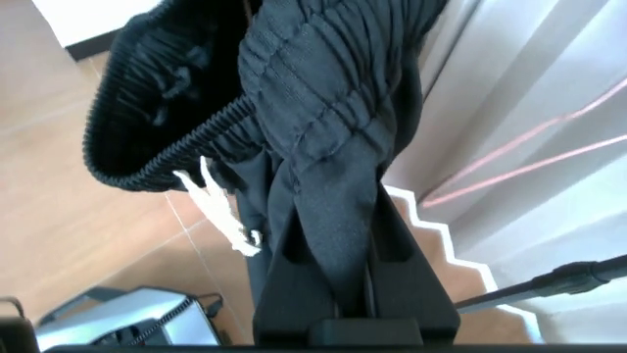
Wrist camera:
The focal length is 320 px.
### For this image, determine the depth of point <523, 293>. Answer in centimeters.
Maybe 46.5 centimeters.

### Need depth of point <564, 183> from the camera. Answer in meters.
0.744 meters, roughly.

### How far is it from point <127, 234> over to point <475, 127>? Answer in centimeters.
I'd say 121.4 centimeters.

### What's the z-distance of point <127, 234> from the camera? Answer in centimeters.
115.1 centimeters or so.

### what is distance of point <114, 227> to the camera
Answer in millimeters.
About 1157 millimeters.

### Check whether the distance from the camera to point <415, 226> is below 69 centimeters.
No

